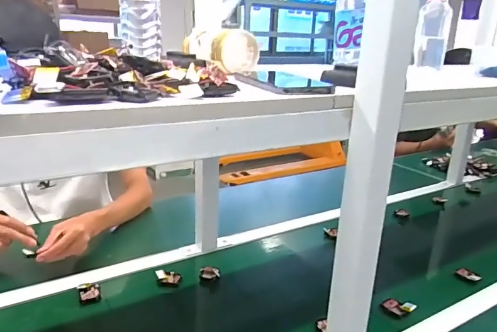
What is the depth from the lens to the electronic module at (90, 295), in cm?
76.4
